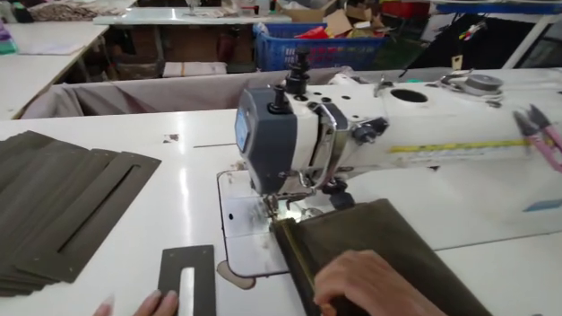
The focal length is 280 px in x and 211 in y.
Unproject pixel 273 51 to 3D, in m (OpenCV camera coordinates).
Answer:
(-0.036, -0.717, 1.327)

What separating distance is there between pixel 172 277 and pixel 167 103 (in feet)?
2.43

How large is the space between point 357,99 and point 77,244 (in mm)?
351

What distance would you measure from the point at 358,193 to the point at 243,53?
2.03 metres

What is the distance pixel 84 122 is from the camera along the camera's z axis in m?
0.52

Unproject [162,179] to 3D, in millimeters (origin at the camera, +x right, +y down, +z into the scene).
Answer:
(-175, 41, 409)

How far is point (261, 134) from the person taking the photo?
0.677ft

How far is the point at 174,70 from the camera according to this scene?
1423mm

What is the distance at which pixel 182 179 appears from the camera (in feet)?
1.35

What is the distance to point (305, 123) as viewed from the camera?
206mm

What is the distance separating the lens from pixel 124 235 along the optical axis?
33.5 centimetres

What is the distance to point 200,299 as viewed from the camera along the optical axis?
0.30 m

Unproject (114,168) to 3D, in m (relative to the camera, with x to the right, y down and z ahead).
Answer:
(-0.241, 0.021, 0.392)

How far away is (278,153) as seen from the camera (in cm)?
22.4

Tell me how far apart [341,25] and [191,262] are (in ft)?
5.10

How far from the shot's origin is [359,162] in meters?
0.25

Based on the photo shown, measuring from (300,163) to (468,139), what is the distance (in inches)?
5.80
